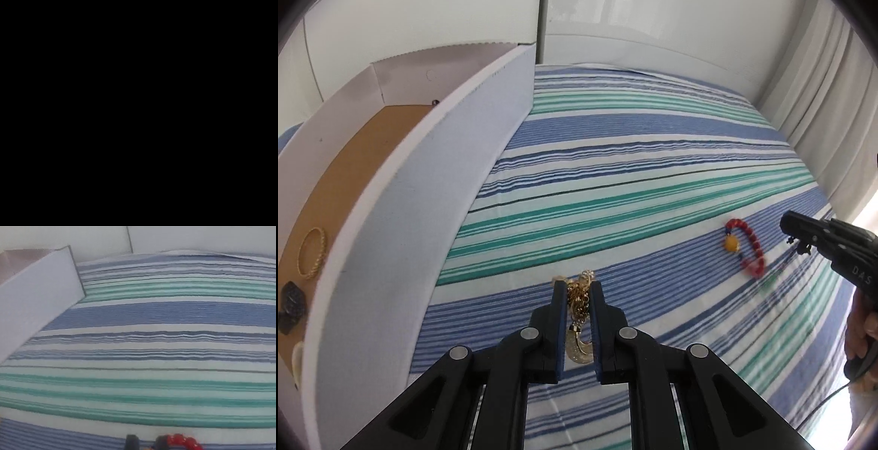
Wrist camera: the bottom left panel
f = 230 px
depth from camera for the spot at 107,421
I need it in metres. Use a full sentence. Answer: From the viewpoint of this photo, the spot at 107,421 is 0.198 metres away.
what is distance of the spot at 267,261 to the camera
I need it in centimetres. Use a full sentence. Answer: In this image, the depth of the spot at 267,261 is roughly 38.8 centimetres.
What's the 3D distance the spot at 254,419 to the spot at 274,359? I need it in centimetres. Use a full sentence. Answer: Taking depth into account, the spot at 254,419 and the spot at 274,359 are 8.0 centimetres apart.
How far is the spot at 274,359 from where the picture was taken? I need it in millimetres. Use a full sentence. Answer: The z-distance from the camera to the spot at 274,359 is 212 millimetres.
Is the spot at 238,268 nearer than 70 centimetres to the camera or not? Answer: Yep.
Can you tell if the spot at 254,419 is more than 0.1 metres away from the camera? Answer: Yep.
